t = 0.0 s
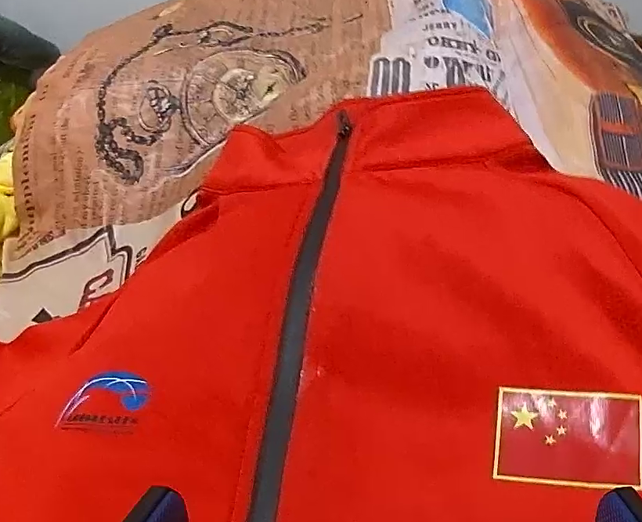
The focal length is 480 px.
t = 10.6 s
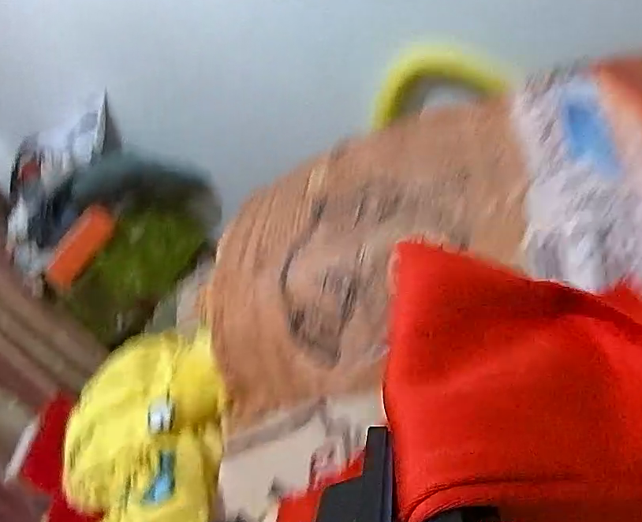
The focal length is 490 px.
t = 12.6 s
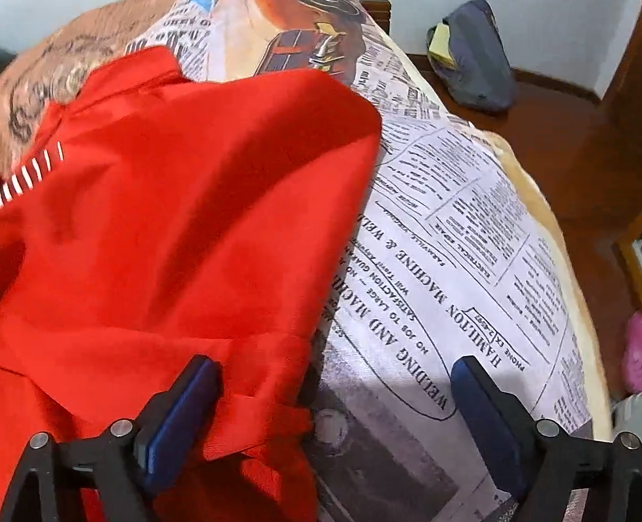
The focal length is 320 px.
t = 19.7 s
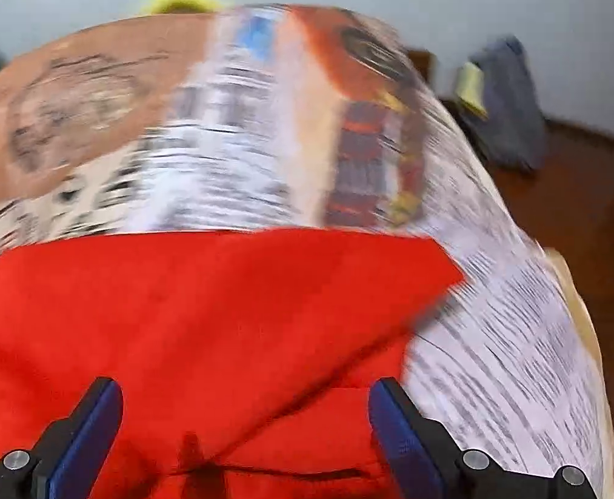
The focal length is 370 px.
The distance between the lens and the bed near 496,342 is 20.7 cm.
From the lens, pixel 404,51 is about 64.3 cm away.
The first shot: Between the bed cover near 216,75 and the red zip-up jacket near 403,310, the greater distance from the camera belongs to the bed cover.
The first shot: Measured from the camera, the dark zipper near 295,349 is 19.3 cm away.
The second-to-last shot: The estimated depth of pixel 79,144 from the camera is 14.8 cm.
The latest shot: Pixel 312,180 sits 34.9 cm from the camera.
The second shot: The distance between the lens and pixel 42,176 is 144.0 cm.
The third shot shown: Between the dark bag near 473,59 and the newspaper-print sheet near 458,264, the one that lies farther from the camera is the dark bag.
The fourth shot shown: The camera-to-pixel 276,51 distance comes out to 43.9 cm.
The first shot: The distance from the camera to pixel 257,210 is 27.0 cm.
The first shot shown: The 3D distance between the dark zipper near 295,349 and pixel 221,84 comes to 36.5 cm.
